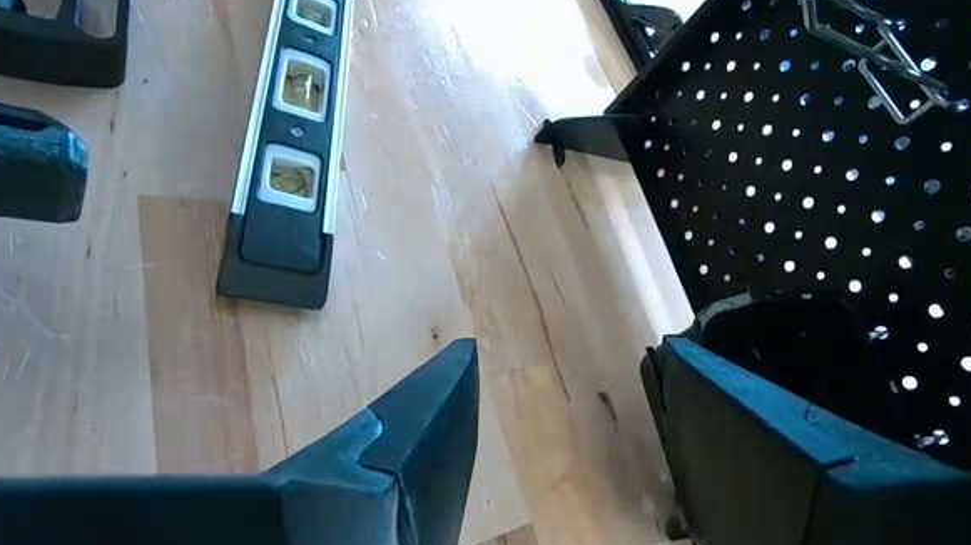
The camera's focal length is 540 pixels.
In its own frame, the gripper should go toward the dark level by 11.4 centimetres left and 2.4 centimetres up.
Straight-line range from the fingertips to the peg board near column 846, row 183: 23.7 centimetres.
Ignoring sideways offset, the dark level is ahead of the fingertips along the gripper's pointing direction by 14.8 centimetres.
